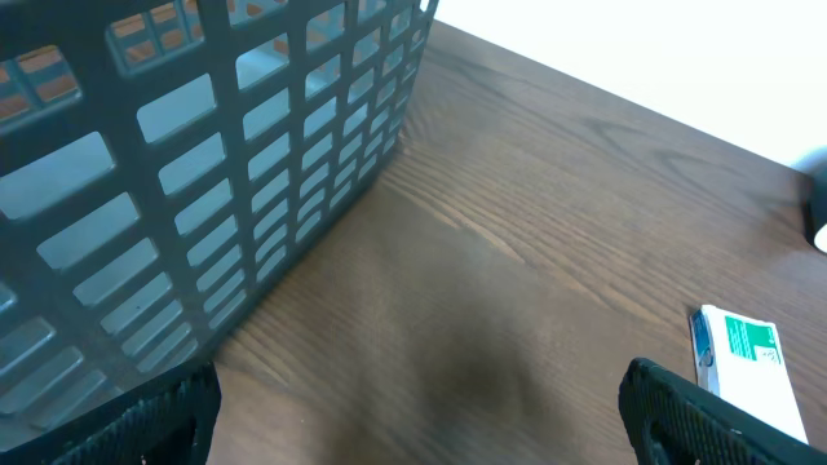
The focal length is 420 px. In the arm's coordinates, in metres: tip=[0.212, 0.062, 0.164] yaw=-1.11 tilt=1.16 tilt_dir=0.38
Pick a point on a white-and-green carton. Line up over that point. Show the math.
White-and-green carton: pixel (739, 355)
Spot straight below the gripper: below the image
Error right in the image: about 0.263 m
Error up in the image: about 0.091 m
Image right, in the arm's axes = (cos(yaw), sin(yaw)) = (cos(-1.11), sin(-1.11)) = (0.445, -0.896)
Image up, in the arm's axes = (-sin(yaw), cos(yaw)) = (0.896, 0.445)
Move = error right * image right + error up * image up = 0.263 * (0.445, -0.896) + 0.091 * (0.896, 0.445) = (0.199, -0.195) m
Goal = tip + move = (0.212, 0.062) + (0.199, -0.195) = (0.411, -0.133) m
Length of the move = sqrt(0.199^2 + (-0.195)^2) = 0.279 m
Lined up already (within 0.02 m)? 0.279 >= 0.02, so no
